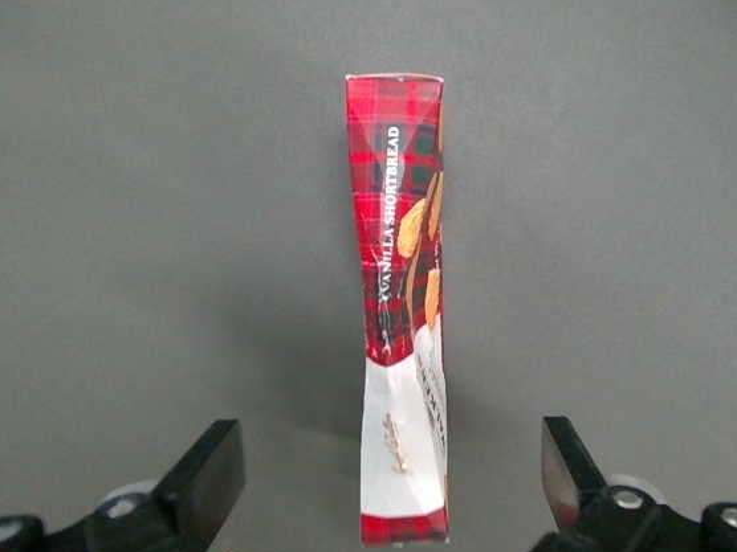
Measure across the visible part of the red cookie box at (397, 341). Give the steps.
Real size ≈ 21.0 cm
Edge pixels: (394, 74), (400, 543)
Apparent size = √((400 - 394)² + (543 - 74)²) = 469 px
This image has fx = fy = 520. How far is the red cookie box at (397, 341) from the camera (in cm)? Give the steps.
Depth = focal length · real size / apparent size = 520 · 21.0 / 469 = 23.3 cm
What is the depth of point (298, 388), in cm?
33.2
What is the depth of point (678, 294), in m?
0.33
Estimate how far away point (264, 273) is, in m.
0.32
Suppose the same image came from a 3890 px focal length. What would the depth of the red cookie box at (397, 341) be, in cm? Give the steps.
Depth = focal length · real size / apparent size = 3890 · 21.0 / 469 = 174.2 cm
